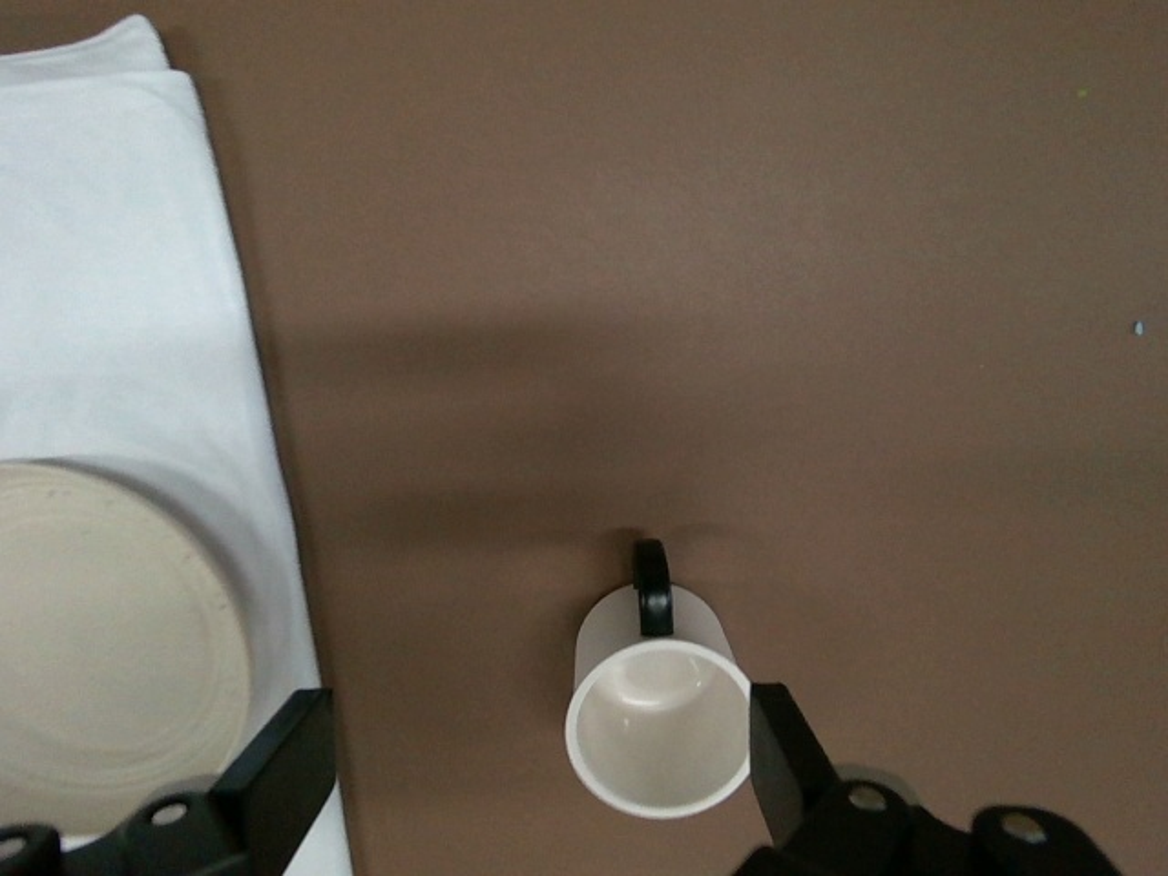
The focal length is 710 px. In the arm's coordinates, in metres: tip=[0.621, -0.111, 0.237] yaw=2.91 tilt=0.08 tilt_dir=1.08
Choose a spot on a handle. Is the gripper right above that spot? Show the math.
Handle: at (650, 570)
Going straight down, the gripper lands at: (573, 466)
Offset right in the picture: about 0.039 m
Offset up in the picture: about -0.041 m
Picture right, in the arm's axes = (cos(yaw), sin(yaw)) = (cos(2.91), sin(2.91)) = (-0.973, 0.230)
Picture up, in the arm's axes = (-sin(yaw), cos(yaw)) = (-0.230, -0.973)
Move = offset right * picture right + offset up * picture up = 0.039 * (-0.973, 0.230) + (-0.041) * (-0.230, -0.973) = (-0.029, 0.049) m
Target = tip + move = (0.621, -0.111) + (-0.029, 0.049) = (0.592, -0.062) m
Distance to move = sqrt((-0.029)^2 + 0.049^2) = 0.057 m
Lined up (within 0.02 m)? 0.057 >= 0.02, so no
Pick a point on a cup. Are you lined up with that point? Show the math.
Cup: at (659, 712)
Going straight down, the gripper lands at: (573, 466)
Offset right in the picture: about 0.049 m
Offset up in the picture: about -0.153 m
Picture right, in the arm's axes = (cos(yaw), sin(yaw)) = (cos(2.91), sin(2.91)) = (-0.973, 0.230)
Picture up, in the arm's axes = (-sin(yaw), cos(yaw)) = (-0.230, -0.973)
Move = offset right * picture right + offset up * picture up = 0.049 * (-0.973, 0.230) + (-0.153) * (-0.230, -0.973) = (-0.012, 0.160) m
Target = tip + move = (0.621, -0.111) + (-0.012, 0.160) = (0.609, 0.049) m
Distance to move = sqrt((-0.012)^2 + 0.160^2) = 0.160 m
Lined up (within 0.02 m)? 0.160 >= 0.02, so no
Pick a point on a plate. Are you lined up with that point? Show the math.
Plate: at (123, 643)
Going straight down, the gripper lands at: (573, 466)
Offset right in the picture: about -0.264 m
Offset up in the picture: about -0.100 m
Picture right, in the arm's axes = (cos(yaw), sin(yaw)) = (cos(2.91), sin(2.91)) = (-0.973, 0.230)
Picture up, in the arm's axes = (-sin(yaw), cos(yaw)) = (-0.230, -0.973)
Move = offset right * picture right + offset up * picture up = -0.264 * (-0.973, 0.230) + (-0.100) * (-0.230, -0.973) = (0.280, 0.037) m
Target = tip + move = (0.621, -0.111) + (0.280, 0.037) = (0.901, -0.074) m
Distance to move = sqrt(0.280^2 + 0.037^2) = 0.282 m
Lined up (within 0.02 m)? 0.282 >= 0.02, so no
